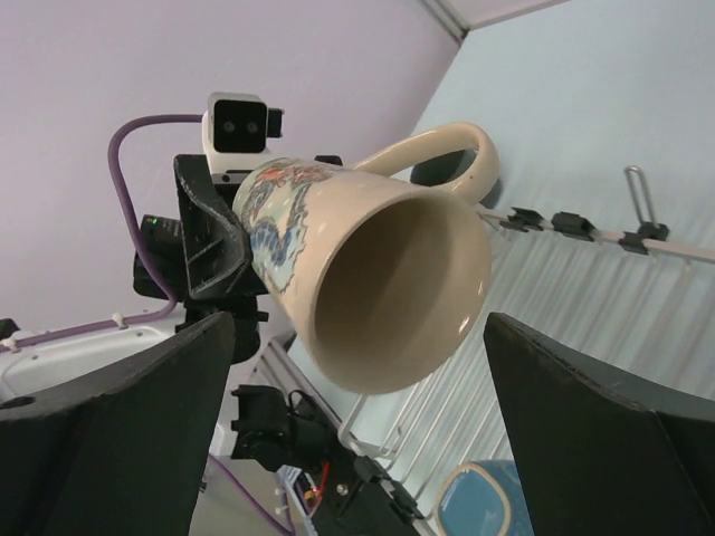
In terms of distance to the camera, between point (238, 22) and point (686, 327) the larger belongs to point (238, 22).
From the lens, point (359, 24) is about 0.788 metres away.
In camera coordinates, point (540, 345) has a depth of 0.107 metres.
